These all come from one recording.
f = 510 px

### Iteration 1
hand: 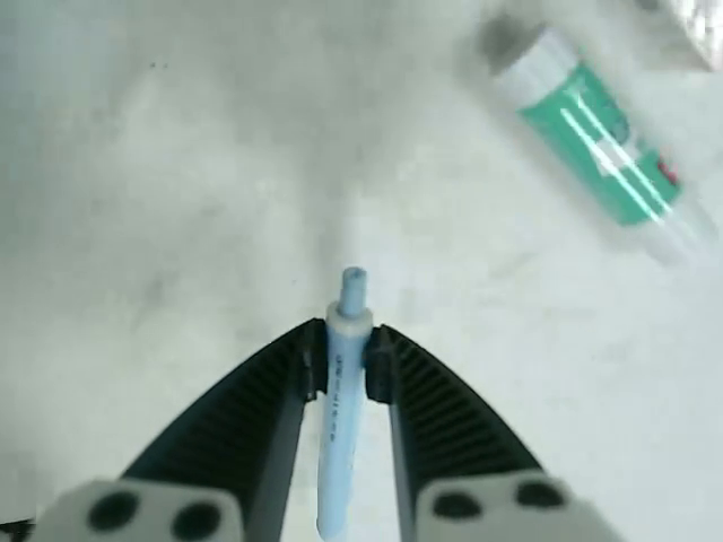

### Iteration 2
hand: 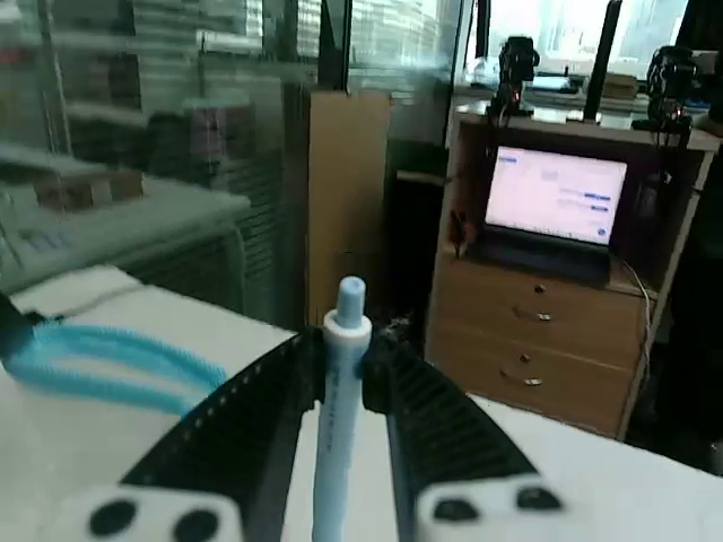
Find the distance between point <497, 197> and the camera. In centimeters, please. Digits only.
158.2

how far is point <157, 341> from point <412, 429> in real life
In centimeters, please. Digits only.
51.4

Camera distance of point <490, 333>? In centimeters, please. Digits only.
151.1

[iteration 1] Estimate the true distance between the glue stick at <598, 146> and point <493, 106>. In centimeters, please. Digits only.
2.9

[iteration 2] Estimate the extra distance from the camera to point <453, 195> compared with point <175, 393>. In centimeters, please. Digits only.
99.5

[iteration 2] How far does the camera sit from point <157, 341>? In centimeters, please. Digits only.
54.9

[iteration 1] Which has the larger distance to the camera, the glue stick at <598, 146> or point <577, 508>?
glue stick at <598, 146>

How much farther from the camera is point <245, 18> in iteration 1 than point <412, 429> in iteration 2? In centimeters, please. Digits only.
3.5

